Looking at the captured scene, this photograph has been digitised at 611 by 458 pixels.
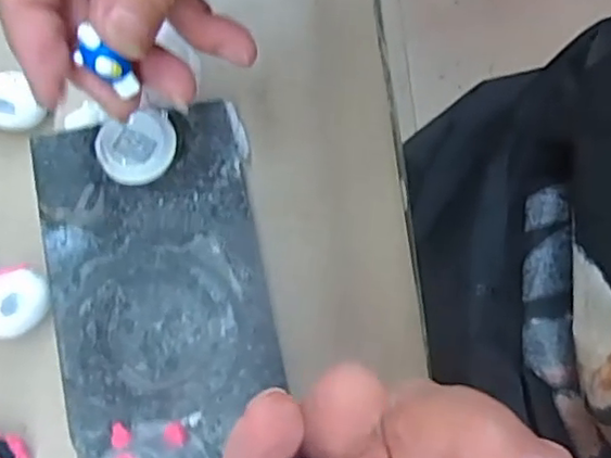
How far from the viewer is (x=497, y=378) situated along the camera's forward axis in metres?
0.271

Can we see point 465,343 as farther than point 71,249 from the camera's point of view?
Yes

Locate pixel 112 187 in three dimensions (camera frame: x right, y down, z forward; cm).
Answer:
(-7.0, -1.5, 24.4)

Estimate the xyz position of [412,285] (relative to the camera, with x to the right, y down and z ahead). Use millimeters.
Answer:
(42, 22, 265)

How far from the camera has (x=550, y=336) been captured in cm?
25.8

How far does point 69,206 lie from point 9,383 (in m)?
0.069

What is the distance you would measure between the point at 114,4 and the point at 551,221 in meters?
0.183

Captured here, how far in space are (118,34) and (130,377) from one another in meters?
0.112

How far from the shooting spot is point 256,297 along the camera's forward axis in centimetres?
23.5

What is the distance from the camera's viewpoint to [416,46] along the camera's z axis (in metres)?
1.061

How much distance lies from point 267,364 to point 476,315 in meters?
0.102

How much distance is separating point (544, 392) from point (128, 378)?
0.504 ft

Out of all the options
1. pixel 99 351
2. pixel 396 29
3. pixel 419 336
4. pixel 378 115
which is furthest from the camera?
pixel 396 29

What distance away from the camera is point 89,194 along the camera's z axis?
243mm

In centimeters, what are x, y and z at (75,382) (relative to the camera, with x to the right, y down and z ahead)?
(-7.7, 5.2, 22.5)

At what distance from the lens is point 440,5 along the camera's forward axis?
109.6 centimetres

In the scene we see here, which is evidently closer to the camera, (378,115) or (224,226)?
(224,226)

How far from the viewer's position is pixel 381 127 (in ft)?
0.930

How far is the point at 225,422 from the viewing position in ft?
0.732

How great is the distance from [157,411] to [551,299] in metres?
0.154

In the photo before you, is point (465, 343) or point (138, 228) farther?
point (465, 343)

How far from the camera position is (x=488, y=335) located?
280mm

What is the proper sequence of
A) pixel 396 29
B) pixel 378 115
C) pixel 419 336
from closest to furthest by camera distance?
1. pixel 419 336
2. pixel 378 115
3. pixel 396 29
